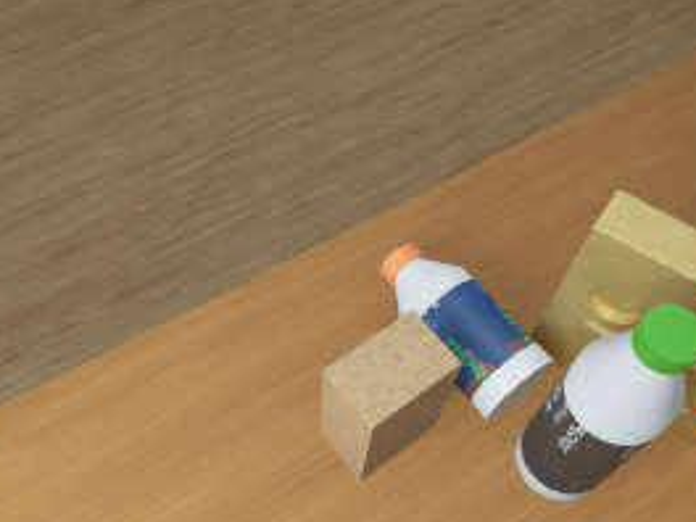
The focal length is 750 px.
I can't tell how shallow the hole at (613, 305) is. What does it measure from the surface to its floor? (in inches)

0.3 in.

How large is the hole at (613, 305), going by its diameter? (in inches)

1.3 in.

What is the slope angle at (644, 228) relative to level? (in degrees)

0°.

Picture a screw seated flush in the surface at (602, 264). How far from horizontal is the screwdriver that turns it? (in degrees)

0°.

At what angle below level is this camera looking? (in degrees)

57°.

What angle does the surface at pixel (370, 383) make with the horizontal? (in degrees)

0°.

